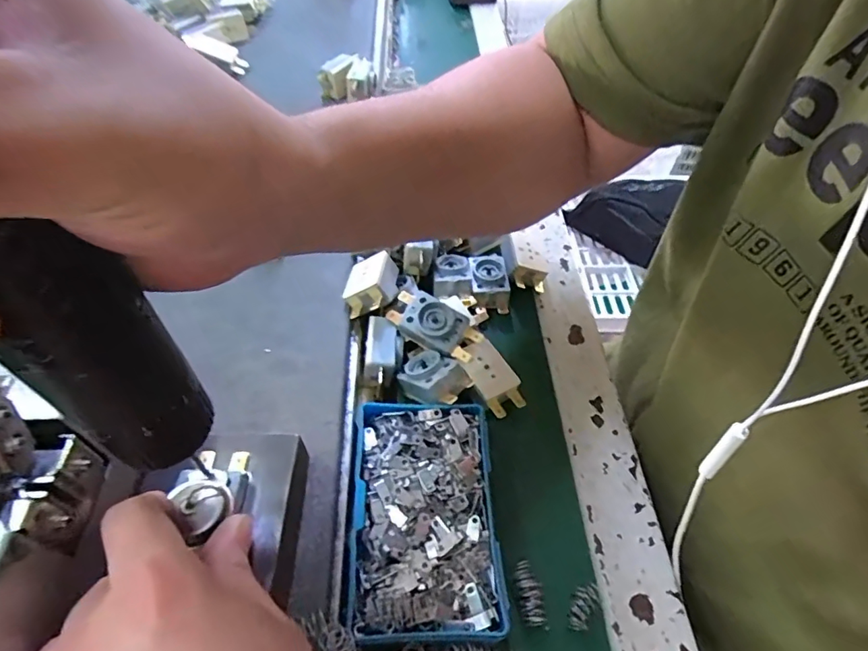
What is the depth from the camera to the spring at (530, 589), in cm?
24.3
